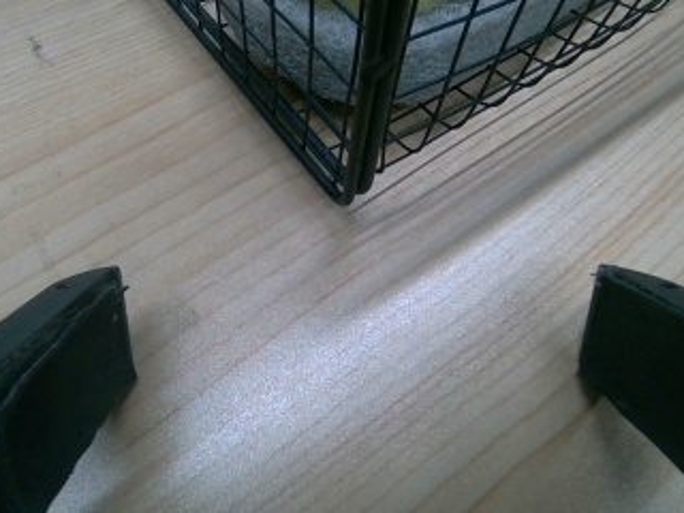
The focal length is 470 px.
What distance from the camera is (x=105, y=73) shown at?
0.445 ft

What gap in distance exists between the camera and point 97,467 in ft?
0.29

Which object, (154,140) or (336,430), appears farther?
(154,140)

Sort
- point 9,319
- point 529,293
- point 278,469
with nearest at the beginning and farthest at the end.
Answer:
point 9,319, point 278,469, point 529,293

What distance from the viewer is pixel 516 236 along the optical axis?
119 mm

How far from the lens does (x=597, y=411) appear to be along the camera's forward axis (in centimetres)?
10.1

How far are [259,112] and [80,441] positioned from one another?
9.6 centimetres

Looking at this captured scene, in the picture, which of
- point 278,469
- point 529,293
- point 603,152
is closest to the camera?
point 278,469

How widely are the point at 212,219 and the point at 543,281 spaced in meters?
0.08

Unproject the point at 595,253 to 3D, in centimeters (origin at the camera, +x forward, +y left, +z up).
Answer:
(11.8, -6.2, 0.1)

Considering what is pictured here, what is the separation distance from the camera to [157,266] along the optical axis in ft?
0.36

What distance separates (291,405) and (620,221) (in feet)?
0.31

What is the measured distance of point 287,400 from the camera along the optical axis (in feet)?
0.32

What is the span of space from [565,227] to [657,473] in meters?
0.06

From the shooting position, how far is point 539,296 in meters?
0.11

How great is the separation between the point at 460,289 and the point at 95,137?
0.11 m

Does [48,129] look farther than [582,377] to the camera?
Yes

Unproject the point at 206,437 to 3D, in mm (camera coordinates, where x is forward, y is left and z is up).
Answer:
(93, 28, -37)

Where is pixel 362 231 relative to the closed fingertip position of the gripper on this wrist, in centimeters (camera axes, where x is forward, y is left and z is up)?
(0.3, -0.4, 1.4)

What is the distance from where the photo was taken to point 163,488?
8.8cm

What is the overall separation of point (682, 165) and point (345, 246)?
9.5 cm

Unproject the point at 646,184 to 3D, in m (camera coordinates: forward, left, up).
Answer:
(0.128, -0.080, 0.019)

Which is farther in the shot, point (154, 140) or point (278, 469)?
point (154, 140)

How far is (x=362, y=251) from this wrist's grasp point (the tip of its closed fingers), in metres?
0.01

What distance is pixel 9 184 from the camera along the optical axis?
0.12 meters

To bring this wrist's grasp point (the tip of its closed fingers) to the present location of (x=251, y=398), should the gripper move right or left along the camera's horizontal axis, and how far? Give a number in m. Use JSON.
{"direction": "left", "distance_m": 0.020}

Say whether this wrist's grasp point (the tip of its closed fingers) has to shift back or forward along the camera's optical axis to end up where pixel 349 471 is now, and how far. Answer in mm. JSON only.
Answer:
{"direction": "back", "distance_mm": 22}
